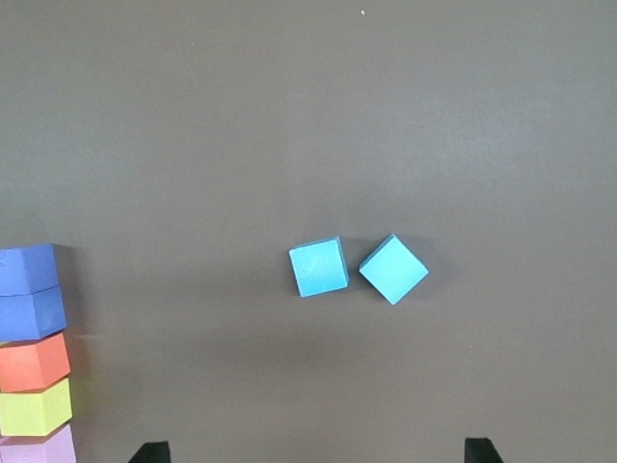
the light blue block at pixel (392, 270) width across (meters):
0.066
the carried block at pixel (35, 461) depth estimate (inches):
26.1
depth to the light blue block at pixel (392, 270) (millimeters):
608
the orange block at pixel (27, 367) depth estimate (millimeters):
645
